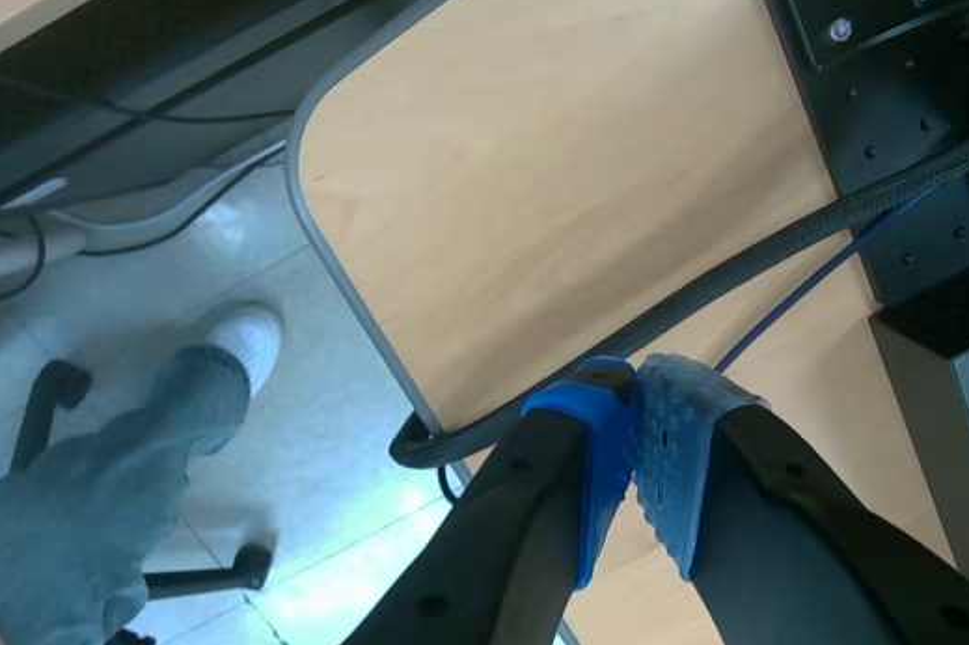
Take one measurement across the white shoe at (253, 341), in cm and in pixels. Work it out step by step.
Real size ~ 9.8 cm
Edge pixels: (228, 312), (273, 364)
Size in pixels = sqrt((273 - 228)**2 + (364 - 312)**2) = 69 px
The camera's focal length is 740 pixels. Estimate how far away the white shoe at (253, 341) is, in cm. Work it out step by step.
Depth = focal length * real size / size in pixels = 740 * 9.8 / 69 = 105.1 cm
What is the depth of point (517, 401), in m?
0.36
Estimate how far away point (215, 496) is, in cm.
114.4
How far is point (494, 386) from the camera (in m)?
0.38
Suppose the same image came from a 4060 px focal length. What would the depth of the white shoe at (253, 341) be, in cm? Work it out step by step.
Depth = focal length * real size / size in pixels = 4060 * 9.8 / 69 = 576.6 cm
